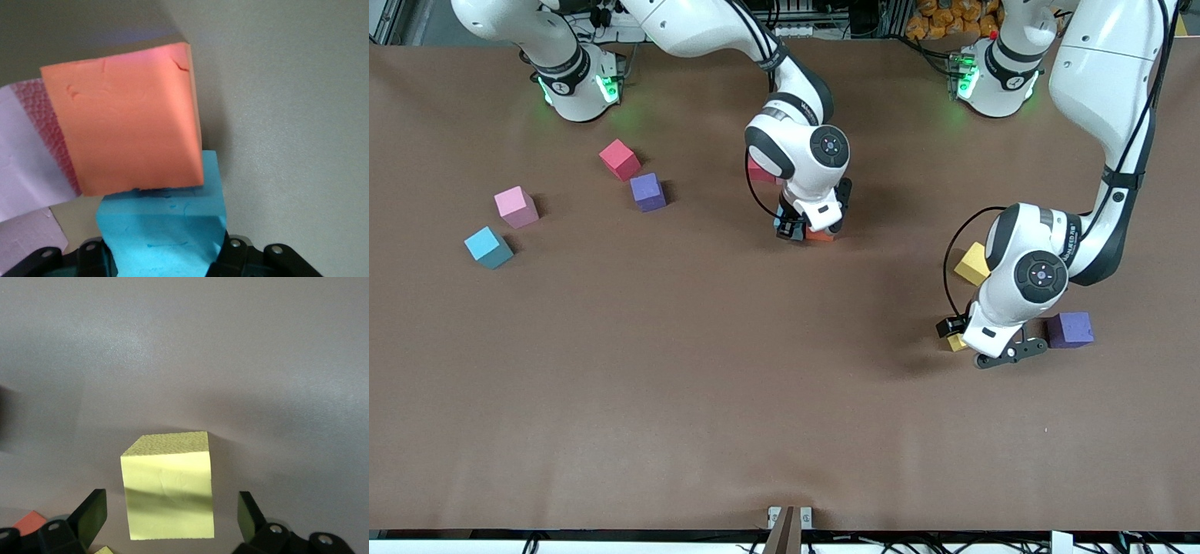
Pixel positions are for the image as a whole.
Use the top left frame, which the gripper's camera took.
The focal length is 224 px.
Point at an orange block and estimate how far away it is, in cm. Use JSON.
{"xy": [124, 118], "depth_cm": 8.8}
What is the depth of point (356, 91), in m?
0.140
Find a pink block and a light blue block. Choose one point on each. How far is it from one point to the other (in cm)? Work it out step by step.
Pink block: at (25, 155), depth ≈ 10.1 cm
Light blue block: at (161, 225), depth ≈ 9.9 cm
Offset across the image ≈ 6.9 cm
Depth offset = 10.1 − 9.9 = 0.2 cm
Straight-line distance = √(offset across the image² + depth offset²) = √(6.9² + 0.2²) = 6.9 cm
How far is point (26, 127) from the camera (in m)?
0.096
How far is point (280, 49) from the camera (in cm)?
13.4
